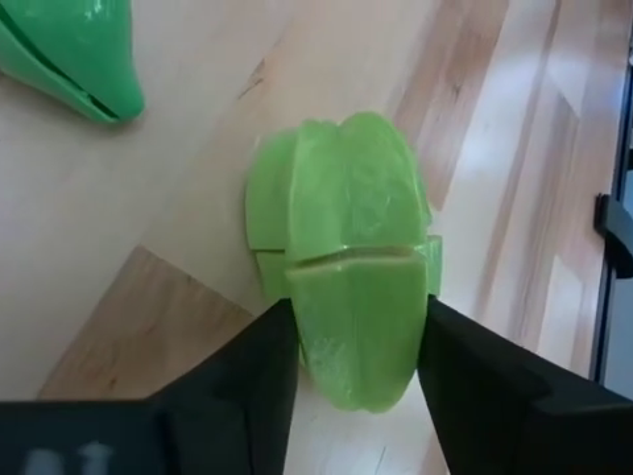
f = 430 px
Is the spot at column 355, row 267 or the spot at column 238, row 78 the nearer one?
Should be the spot at column 355, row 267.
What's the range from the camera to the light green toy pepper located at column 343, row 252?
Depth: 9.3 cm.
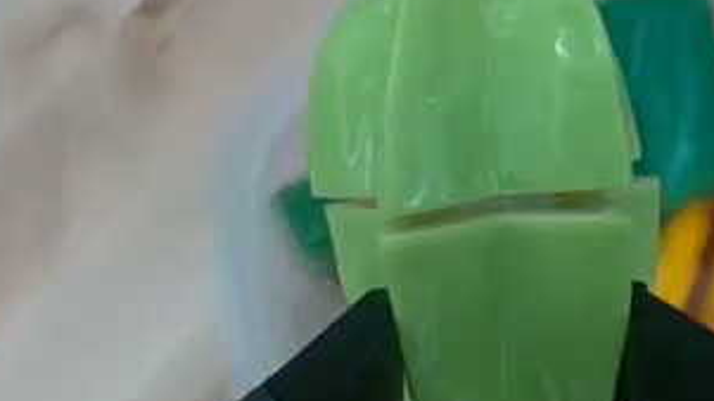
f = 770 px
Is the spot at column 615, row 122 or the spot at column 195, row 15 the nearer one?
Should be the spot at column 615, row 122.
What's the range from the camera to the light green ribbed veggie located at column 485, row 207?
Depth: 8.4 cm.
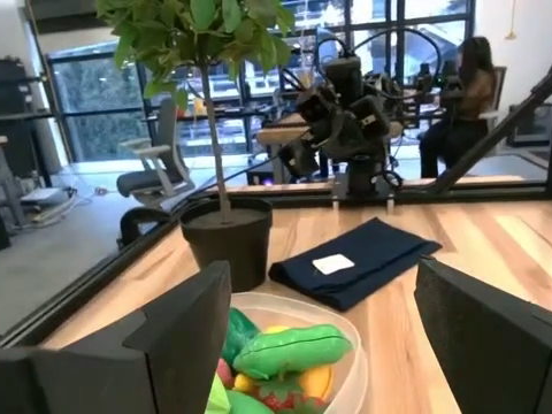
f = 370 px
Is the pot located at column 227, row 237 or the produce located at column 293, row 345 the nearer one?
Should be the produce.
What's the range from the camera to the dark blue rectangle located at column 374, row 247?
Depth: 54.5 cm.
